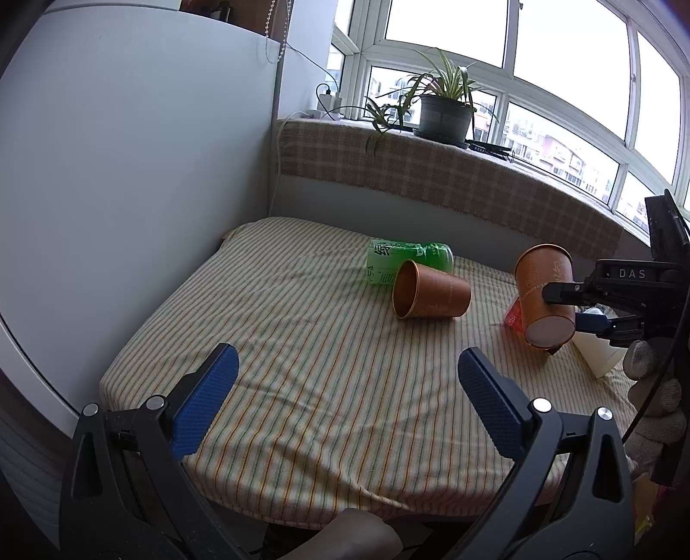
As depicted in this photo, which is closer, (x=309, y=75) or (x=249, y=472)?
(x=249, y=472)

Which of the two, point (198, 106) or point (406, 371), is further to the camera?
point (198, 106)

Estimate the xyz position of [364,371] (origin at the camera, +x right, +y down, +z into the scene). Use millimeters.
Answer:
(18, 97, 249)

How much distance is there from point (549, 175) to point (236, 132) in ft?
4.578

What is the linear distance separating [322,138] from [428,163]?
231 mm

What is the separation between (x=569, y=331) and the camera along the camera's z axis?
0.168 meters

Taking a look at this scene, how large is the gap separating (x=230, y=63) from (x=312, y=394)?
0.508 metres

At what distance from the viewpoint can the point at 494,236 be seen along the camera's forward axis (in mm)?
531

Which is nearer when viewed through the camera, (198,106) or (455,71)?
(198,106)

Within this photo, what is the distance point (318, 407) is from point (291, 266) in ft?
0.719

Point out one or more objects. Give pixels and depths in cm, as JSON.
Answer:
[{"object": "white cabinet wall", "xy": [130, 173], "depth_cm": 23.4}, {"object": "green can", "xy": [391, 261], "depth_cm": 34.2}, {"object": "potted plant", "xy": [444, 113], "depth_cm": 50.9}]

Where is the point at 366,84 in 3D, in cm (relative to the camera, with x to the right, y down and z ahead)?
(9.7, -88.6, 101.5)

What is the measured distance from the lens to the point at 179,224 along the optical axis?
14.16 inches

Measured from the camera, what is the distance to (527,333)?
194mm

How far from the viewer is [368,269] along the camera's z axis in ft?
1.157

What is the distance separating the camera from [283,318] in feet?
0.952

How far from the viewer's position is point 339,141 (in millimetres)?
515

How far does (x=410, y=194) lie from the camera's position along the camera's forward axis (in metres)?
0.538
